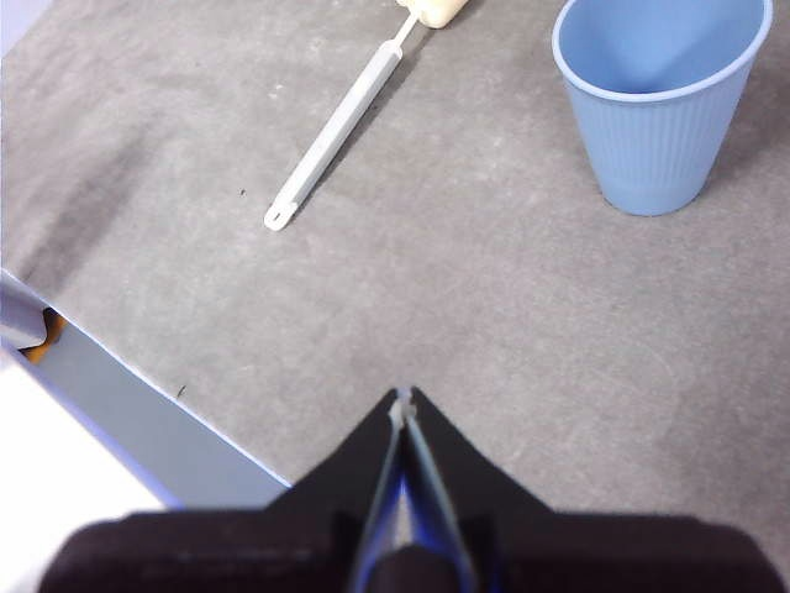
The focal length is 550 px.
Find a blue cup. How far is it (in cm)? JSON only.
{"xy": [654, 68], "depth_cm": 28.1}
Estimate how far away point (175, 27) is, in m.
0.572
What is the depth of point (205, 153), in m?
0.470
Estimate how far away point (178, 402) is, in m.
0.374
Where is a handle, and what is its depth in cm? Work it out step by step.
Location: (361, 95)
Edges: (269, 228), (397, 43)
Span in pixels = √((397 - 269)² + (228 - 43)²) = 225 px
Physical span ≈ 16.6 cm
Depth = focal length · physical span / span in pixels = 550 · 16.6 / 225 = 40.6 cm
